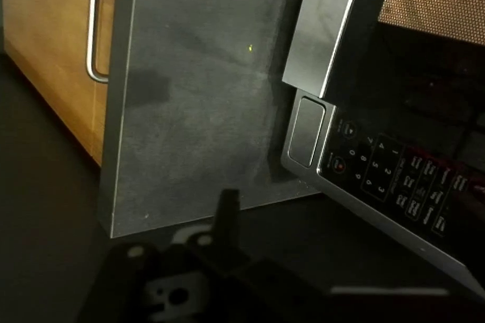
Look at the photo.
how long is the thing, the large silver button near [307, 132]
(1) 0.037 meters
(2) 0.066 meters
(2) 0.066 meters
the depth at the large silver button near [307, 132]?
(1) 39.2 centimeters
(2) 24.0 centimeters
(1) 39.2 centimeters
